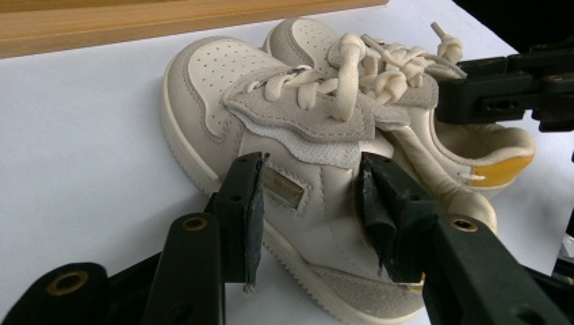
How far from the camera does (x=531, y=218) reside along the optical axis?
0.727ft

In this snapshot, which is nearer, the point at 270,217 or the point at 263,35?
the point at 270,217

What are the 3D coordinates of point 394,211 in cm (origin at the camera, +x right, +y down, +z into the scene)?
(2.8, 1.3, 7.6)

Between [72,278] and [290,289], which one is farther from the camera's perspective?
[290,289]

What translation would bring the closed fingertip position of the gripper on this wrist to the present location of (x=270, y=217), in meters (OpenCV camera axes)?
(-0.016, 0.012, -0.011)

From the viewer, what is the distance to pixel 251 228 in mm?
75

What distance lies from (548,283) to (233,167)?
8.0cm

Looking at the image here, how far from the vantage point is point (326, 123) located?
3.64 inches

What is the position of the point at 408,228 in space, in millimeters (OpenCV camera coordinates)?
(30, 16, 73)

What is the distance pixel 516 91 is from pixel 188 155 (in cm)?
15.1

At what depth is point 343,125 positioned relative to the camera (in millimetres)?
92

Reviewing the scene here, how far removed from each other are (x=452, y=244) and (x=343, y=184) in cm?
3.3

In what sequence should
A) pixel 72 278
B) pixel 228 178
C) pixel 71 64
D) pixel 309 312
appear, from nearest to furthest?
pixel 72 278 < pixel 228 178 < pixel 309 312 < pixel 71 64

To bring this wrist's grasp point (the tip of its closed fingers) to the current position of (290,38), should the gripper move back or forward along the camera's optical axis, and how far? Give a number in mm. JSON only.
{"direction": "forward", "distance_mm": 59}

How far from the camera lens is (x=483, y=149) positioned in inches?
5.41

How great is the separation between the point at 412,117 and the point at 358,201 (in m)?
0.056

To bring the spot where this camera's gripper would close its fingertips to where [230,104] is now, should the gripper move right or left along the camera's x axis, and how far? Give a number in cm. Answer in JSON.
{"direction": "left", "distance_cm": 3.0}

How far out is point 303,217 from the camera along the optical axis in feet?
0.305

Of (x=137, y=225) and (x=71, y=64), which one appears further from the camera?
(x=71, y=64)

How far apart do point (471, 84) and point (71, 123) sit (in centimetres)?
19.0

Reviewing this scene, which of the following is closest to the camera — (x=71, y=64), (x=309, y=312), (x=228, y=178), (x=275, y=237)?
(x=228, y=178)

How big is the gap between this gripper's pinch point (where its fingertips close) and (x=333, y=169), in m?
0.026

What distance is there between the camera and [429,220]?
7.3 centimetres

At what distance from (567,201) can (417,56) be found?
0.226m

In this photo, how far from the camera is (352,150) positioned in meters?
0.090

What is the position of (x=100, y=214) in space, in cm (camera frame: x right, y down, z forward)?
(-7.7, 2.2, 12.1)

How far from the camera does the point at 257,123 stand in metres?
0.098
